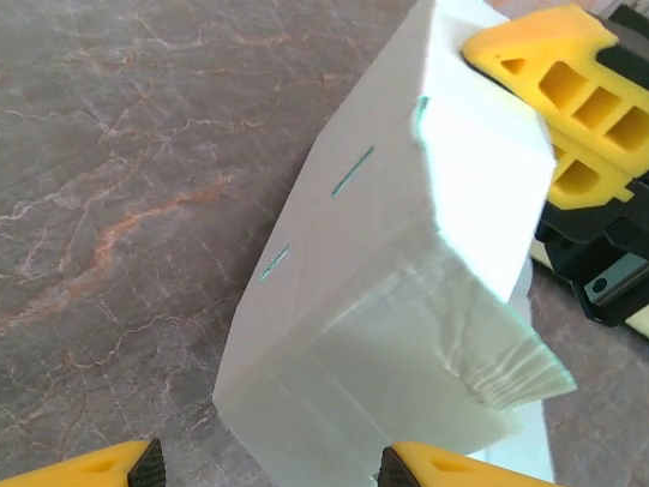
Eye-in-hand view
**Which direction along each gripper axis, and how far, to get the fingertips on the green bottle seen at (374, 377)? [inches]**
I can't tell, because I don't see any green bottle.

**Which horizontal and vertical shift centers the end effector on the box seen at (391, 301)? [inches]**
Slide 1.0 inches right and 1.0 inches up.

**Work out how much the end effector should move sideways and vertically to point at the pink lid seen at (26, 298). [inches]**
The camera can't see the pink lid from here.

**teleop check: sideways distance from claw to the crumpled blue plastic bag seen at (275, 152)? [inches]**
The camera can't see the crumpled blue plastic bag from here.

